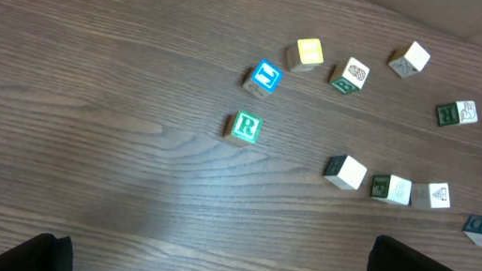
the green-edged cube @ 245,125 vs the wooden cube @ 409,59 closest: the green-edged cube
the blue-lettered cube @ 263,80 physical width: 1.3 in
